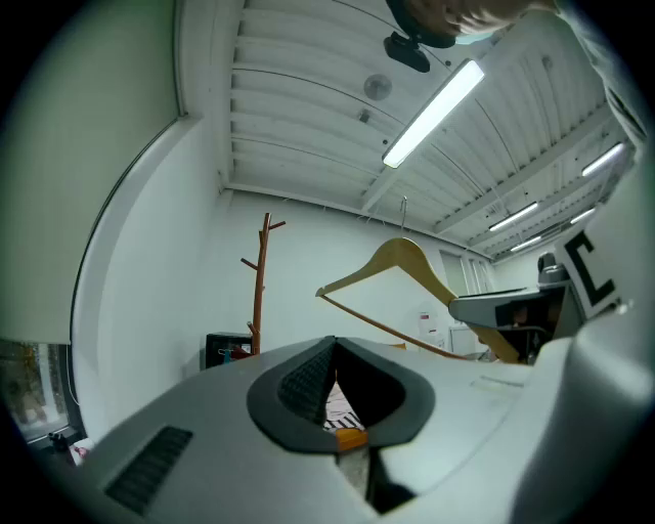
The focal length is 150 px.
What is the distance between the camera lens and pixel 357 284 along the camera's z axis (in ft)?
6.465

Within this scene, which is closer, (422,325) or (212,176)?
(212,176)

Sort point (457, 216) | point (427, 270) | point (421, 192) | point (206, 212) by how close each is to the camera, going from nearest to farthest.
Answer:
point (427, 270)
point (206, 212)
point (421, 192)
point (457, 216)

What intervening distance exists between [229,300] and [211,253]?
1.843 feet

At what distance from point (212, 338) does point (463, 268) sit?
4908 millimetres

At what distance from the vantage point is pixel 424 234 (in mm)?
2900

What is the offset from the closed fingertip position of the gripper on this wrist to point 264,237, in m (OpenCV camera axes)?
(-0.325, -0.168, 0.605)

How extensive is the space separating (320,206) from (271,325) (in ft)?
5.674

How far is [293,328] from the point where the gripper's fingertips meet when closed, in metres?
1.635

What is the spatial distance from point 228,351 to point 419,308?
249.5cm

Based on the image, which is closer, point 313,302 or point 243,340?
point 243,340

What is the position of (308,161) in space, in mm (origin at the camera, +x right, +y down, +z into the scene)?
(-252, -1204, 1653)

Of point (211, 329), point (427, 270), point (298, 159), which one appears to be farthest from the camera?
point (298, 159)

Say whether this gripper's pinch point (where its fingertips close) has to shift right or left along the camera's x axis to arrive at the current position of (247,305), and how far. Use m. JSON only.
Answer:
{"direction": "left", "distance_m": 0.863}

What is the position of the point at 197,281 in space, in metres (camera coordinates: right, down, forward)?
(-1.384, 0.215, 1.317)

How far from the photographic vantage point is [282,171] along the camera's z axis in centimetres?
176.6

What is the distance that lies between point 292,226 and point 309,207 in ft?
1.412

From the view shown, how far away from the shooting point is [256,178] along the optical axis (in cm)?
176.8

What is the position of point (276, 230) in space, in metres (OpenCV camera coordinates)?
(-0.656, -0.382, 1.844)

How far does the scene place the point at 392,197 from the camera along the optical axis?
7.186ft

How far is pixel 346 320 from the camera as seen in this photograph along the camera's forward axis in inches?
70.20

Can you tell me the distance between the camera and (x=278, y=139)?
137.8 centimetres

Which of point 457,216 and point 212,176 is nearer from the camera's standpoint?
point 212,176

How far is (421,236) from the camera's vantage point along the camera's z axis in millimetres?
2831

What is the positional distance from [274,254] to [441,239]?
3.550 m

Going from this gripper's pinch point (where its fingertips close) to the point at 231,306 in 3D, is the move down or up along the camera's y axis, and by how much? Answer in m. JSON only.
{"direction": "down", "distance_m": 0.410}

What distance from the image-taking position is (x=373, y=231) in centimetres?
240.0
